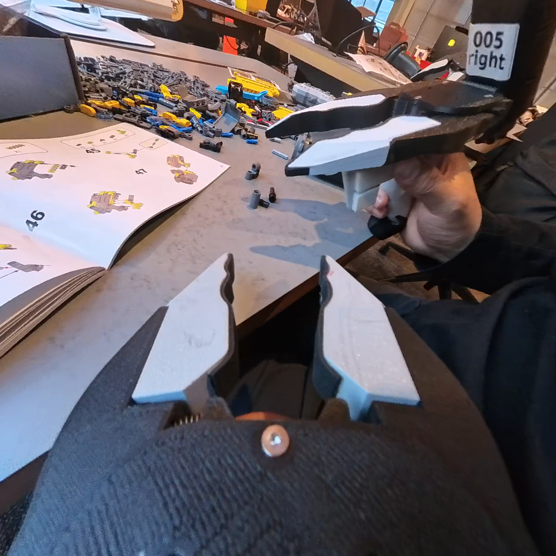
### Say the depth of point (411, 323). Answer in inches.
Roughly 8.8in.

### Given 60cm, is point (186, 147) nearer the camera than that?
Yes.

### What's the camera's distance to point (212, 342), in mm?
Roughly 77mm.

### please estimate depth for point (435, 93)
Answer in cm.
Roughly 17.2cm.

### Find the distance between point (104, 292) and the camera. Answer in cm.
Roughly 13.1cm.

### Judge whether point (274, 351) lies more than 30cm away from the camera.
No.

